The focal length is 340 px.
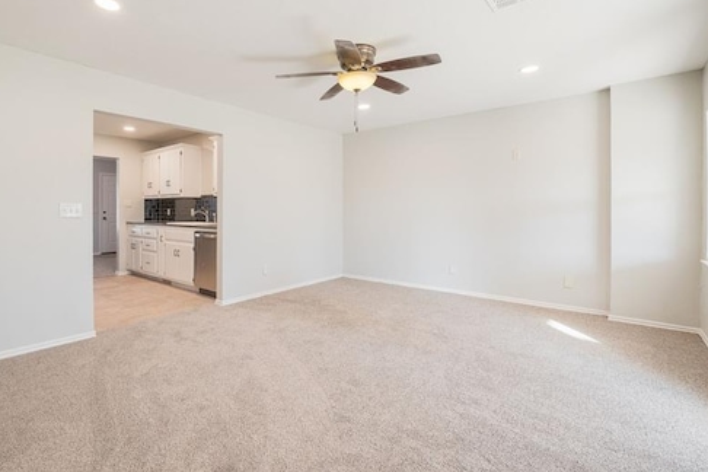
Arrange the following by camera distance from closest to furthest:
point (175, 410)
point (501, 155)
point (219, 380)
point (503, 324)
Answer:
point (175, 410)
point (219, 380)
point (503, 324)
point (501, 155)

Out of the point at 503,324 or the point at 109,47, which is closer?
the point at 109,47

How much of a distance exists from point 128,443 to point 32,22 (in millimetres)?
2669

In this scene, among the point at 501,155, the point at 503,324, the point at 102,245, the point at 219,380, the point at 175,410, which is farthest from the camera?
the point at 102,245

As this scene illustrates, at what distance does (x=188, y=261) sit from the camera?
462cm

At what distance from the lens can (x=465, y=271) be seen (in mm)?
4869

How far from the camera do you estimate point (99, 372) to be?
227 cm

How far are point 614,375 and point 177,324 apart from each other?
358 cm

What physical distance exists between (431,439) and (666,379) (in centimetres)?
186

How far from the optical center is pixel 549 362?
2.84 m

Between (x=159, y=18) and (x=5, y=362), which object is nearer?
(x=159, y=18)

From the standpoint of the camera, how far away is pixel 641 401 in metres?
2.35

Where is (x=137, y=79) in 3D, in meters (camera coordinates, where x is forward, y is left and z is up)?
(2.95, 2.11, 1.53)

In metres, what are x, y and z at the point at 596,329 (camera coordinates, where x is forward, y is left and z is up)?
(3.61, -2.22, -0.85)

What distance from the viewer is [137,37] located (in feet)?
7.12

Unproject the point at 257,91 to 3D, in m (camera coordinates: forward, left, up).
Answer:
(3.40, 1.05, 1.55)

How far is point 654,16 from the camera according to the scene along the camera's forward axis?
93.1 inches

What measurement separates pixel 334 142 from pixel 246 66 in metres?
2.93

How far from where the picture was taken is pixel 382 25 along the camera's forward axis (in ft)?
7.33

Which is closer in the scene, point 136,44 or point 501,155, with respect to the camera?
point 136,44

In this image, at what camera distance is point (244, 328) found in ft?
10.7

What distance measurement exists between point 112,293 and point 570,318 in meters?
5.54

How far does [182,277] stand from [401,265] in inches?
127
